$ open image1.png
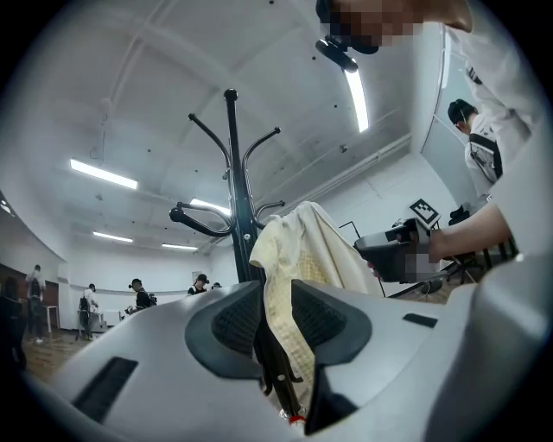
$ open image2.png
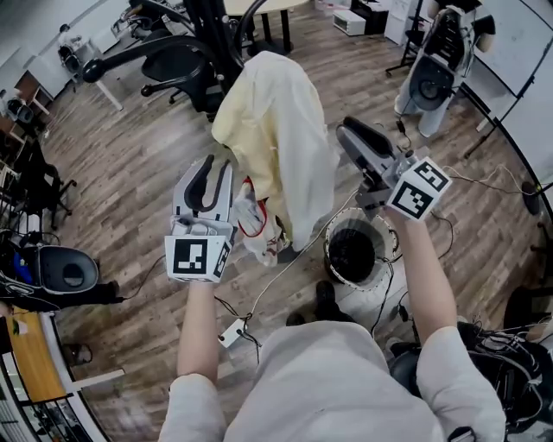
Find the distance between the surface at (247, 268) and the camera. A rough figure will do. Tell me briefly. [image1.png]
The depth of the surface at (247, 268) is 0.2 m.

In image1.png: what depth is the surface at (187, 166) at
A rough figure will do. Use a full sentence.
Relative to the camera, the surface at (187, 166) sits at a depth of 2.4 m.

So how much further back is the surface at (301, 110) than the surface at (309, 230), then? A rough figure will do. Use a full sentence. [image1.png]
Compared with the surface at (309, 230), the surface at (301, 110) is farther from the lens by 1.9 m.

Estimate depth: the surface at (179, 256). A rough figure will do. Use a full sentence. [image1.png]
Looking through the camera, the surface at (179, 256) is about 4.5 m away.

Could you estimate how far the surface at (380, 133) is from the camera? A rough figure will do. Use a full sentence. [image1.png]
As far as I can tell, the surface at (380, 133) is 2.4 m from the camera.

